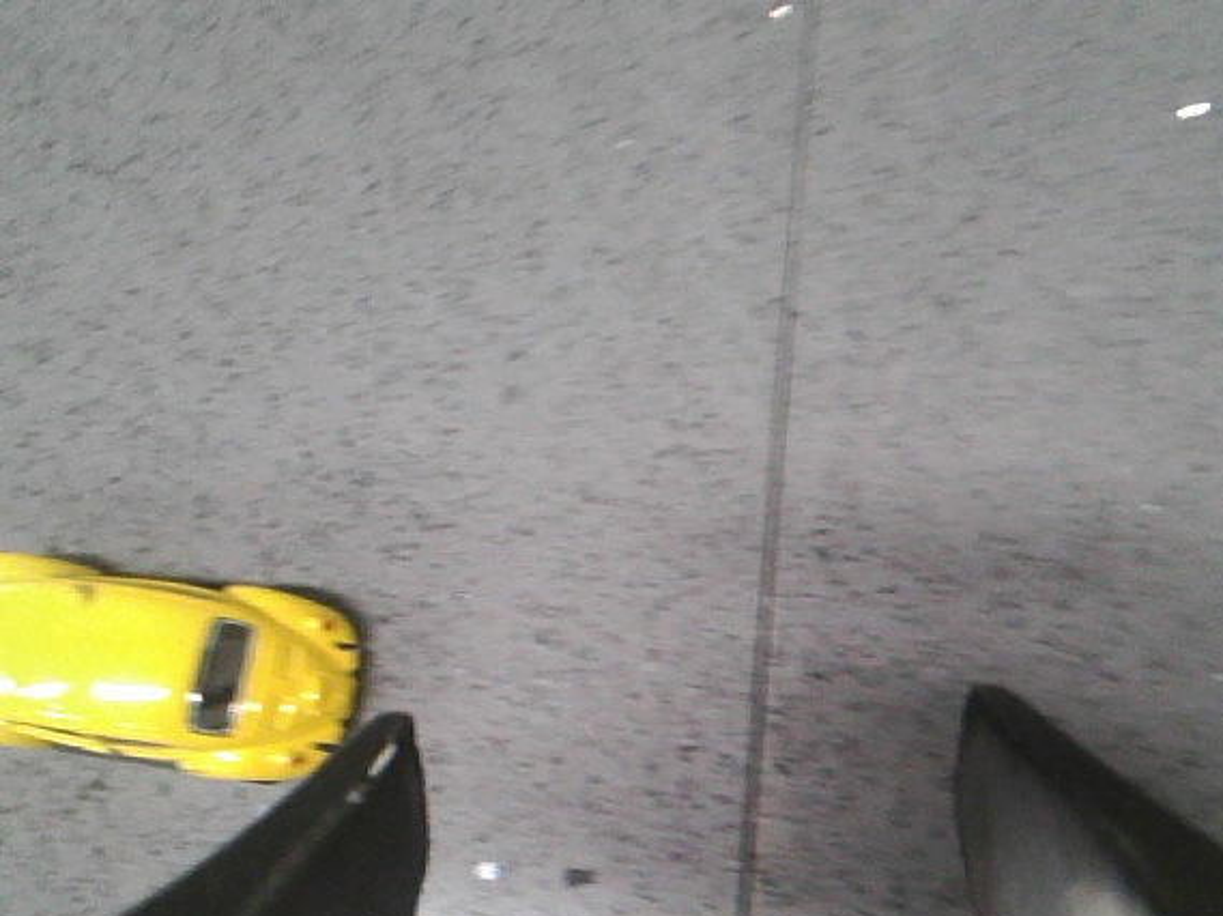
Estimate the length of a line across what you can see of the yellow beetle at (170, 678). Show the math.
Real size ≈ 4.1 cm
Opposite edges: (159, 760), (184, 586)
Size in pixels = √((184 - 159)² + (760 - 586)²) = 176 px
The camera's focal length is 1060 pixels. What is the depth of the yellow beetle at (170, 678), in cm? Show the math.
Distance = focal length · real size / size in pixels = 1060 · 4.1 / 176 = 24.7 cm
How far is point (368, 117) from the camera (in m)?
0.33
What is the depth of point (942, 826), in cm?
25.3
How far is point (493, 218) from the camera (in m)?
0.31
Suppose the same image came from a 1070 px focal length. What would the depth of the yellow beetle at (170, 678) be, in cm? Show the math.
Distance = focal length · real size / size in pixels = 1070 · 4.1 / 176 = 24.9 cm
